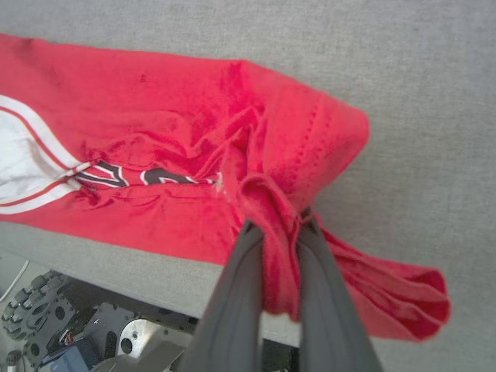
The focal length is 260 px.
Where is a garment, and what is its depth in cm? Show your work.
Pixel: (133, 148)
Opposite edges: (107, 242), (166, 54)
Size in pixels = sqrt((166 - 107)**2 + (242 - 54)**2) = 197 px
Actual size ~ 16.0 cm
Depth = focal length * actual size / size in pixels = 260 * 16.0 / 197 = 21.1 cm
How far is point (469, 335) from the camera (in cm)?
16.3
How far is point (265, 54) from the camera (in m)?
0.185
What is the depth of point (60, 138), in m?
0.214
